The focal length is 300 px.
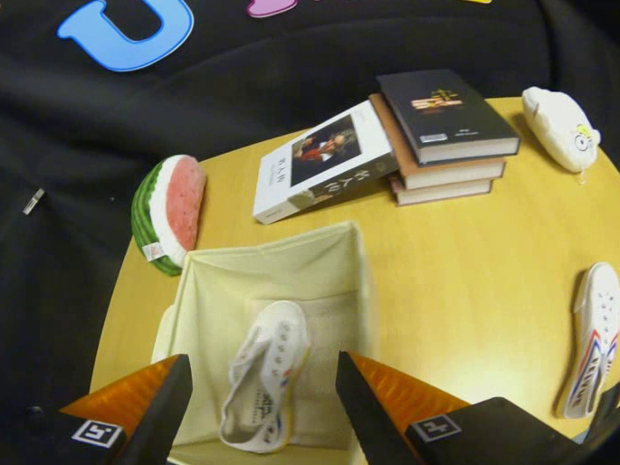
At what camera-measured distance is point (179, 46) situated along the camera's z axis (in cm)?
53.5

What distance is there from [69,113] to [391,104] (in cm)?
86.6

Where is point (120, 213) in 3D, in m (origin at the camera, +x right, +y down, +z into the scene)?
(-0.711, -0.090, 0.961)

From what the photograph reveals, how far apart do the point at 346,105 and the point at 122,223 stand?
924 millimetres

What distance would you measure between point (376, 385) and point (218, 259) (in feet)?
0.808

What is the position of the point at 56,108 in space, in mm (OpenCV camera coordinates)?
(-723, -448, 559)

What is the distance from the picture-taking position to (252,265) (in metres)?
0.325

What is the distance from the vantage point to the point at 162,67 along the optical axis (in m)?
0.575

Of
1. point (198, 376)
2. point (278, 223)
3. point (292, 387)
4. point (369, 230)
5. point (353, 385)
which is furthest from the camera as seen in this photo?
point (278, 223)

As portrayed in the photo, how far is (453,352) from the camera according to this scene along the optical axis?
1.045 ft

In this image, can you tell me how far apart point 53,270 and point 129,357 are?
0.622 meters

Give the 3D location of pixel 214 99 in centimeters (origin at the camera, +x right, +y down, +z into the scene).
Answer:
(-23.7, -40.8, 68.6)

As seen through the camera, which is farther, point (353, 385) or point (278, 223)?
point (278, 223)

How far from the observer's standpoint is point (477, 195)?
45.0 cm

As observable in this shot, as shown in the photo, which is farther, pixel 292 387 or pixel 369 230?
pixel 369 230

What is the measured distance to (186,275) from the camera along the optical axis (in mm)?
300

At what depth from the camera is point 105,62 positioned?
20.03 inches

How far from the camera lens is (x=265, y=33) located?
0.547 metres

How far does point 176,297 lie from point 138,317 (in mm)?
339

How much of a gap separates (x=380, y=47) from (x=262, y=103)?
14.22 inches

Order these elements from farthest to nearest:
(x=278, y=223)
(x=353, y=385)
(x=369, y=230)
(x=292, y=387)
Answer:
(x=278, y=223) > (x=369, y=230) > (x=292, y=387) > (x=353, y=385)

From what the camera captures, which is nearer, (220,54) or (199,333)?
(199,333)

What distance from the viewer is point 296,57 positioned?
61.1cm
